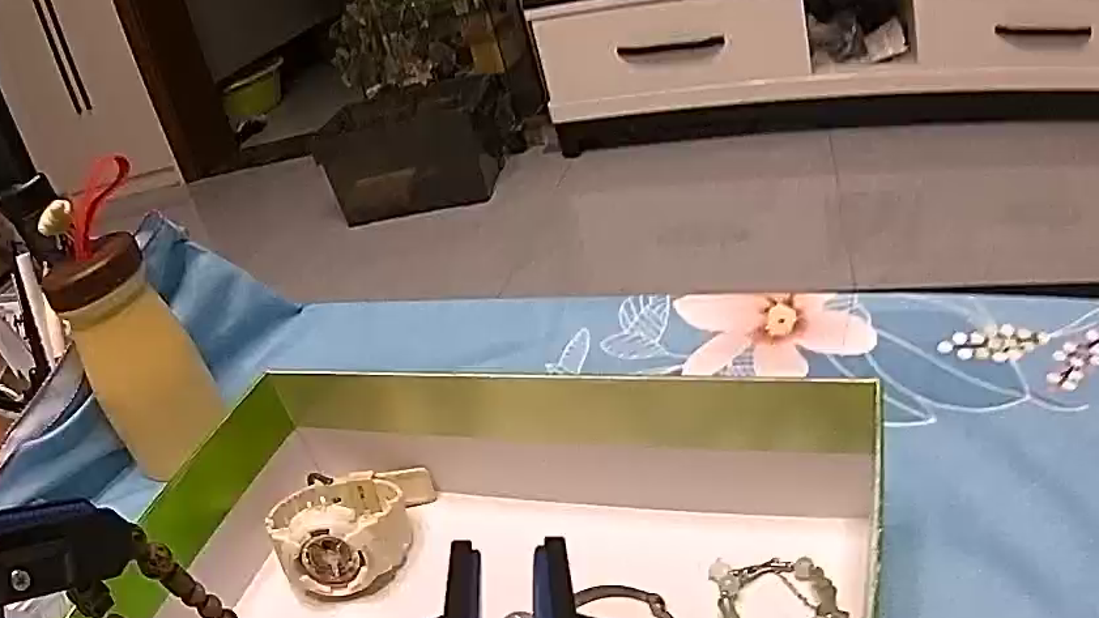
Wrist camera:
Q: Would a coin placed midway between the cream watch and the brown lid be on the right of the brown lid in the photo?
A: yes
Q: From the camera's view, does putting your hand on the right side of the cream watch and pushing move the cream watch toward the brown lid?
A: yes
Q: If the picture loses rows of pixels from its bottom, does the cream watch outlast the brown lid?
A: no
